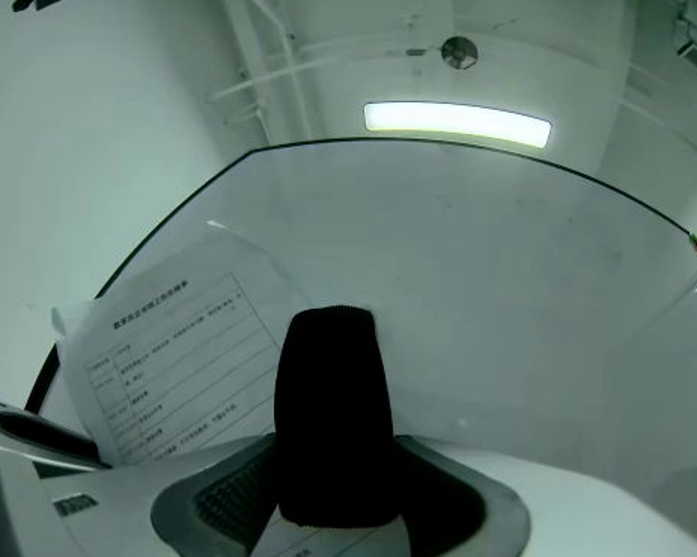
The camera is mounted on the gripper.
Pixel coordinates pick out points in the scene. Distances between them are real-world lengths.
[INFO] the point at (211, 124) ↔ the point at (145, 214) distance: 101 cm
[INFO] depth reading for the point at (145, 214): 117 cm
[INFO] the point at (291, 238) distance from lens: 24 cm
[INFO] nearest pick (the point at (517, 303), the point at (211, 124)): The point at (517, 303)
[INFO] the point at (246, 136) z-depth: 192 cm
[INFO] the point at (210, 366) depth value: 14 cm
